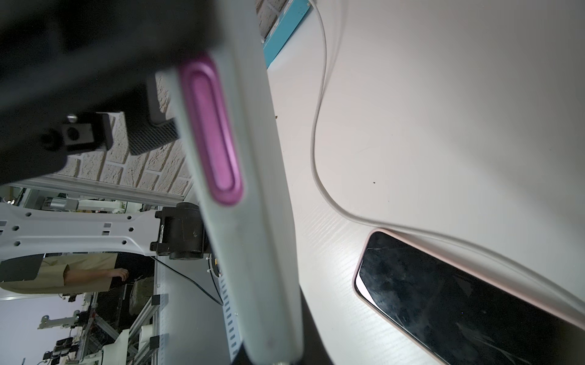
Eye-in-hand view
* **dist the pink-cased phone at (458, 300) to the spot at pixel (379, 119) (millimeters):** 188
* **the pink-cased phone at (458, 300) z distance from camera (millimeters):** 171
* **the spot at pixel (335, 315)–the spot at pixel (462, 147) distance (millimeters):** 218
